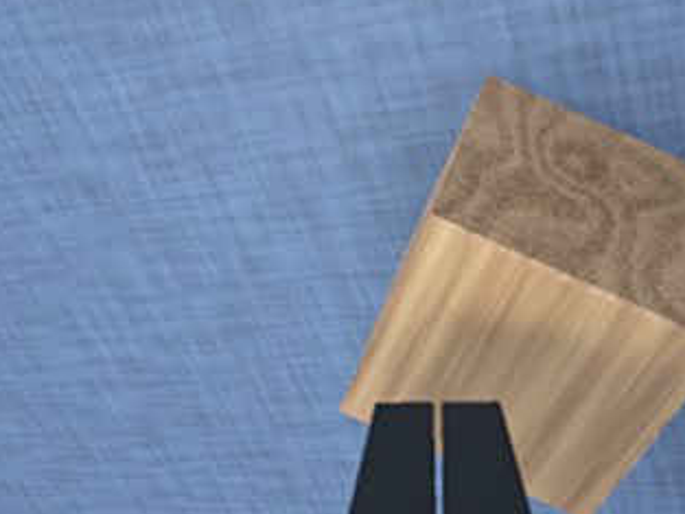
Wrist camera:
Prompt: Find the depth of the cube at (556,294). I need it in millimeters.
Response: 101

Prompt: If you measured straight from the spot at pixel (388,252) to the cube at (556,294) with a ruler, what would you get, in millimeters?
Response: 49

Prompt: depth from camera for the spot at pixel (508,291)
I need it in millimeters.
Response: 103

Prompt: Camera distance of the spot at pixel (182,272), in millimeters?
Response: 163

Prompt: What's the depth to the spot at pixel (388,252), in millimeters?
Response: 148

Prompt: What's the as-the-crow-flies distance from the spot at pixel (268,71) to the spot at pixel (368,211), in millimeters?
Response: 25

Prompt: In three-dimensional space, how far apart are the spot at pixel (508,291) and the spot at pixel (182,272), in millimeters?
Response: 74

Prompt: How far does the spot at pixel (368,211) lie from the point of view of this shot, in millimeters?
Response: 144

